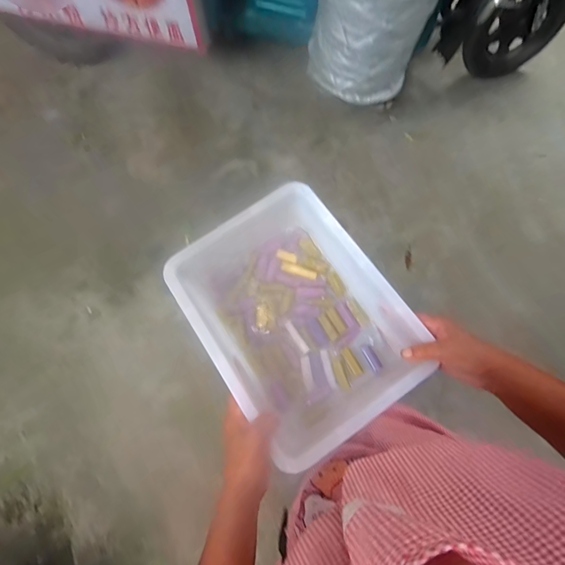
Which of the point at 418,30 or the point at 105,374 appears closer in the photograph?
the point at 418,30

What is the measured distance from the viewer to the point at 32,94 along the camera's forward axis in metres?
1.699

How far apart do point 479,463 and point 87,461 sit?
1.301 m

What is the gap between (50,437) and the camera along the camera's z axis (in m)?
1.178

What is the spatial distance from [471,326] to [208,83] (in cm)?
153.4

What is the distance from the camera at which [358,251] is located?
45.7 cm

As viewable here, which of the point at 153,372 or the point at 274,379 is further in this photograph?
the point at 153,372

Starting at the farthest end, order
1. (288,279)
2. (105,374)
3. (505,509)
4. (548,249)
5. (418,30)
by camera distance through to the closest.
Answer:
(548,249)
(105,374)
(418,30)
(288,279)
(505,509)

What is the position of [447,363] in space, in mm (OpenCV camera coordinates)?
(191, 94, 394)

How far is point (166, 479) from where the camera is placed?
114.1 cm

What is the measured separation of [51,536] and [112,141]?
1.509 meters

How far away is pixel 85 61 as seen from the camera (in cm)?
171.7

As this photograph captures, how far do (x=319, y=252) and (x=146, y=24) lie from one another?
1.239 metres

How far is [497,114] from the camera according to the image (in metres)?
1.768

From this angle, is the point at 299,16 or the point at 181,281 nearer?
the point at 181,281

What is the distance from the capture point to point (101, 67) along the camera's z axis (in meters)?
1.734

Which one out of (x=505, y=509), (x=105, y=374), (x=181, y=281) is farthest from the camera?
(x=105, y=374)

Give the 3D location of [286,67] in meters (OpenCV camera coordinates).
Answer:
(0.019, -0.982, 1.547)

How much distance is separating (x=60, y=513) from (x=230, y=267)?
116.8 cm

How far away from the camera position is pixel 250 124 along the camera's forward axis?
5.238ft

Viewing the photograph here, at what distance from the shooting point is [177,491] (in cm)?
112.4

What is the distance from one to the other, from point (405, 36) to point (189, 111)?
0.954m

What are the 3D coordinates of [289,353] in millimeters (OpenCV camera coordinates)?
(11, 104, 499)
